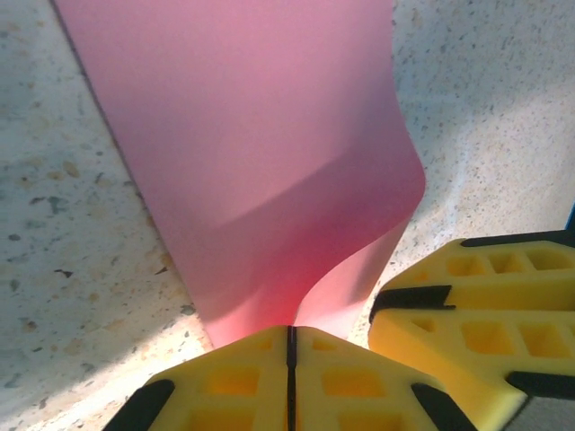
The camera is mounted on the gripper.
What two moves in the plane perpendicular to the gripper's axis would put the TCP in line with the pink paper located at (252, 112)? Answer in mm. 11 mm to the left, then 55 mm up
How deep is the pink paper located at (252, 112) relative to the fingertips, in the gripper's pointing direction? Answer in mm. About 26 mm
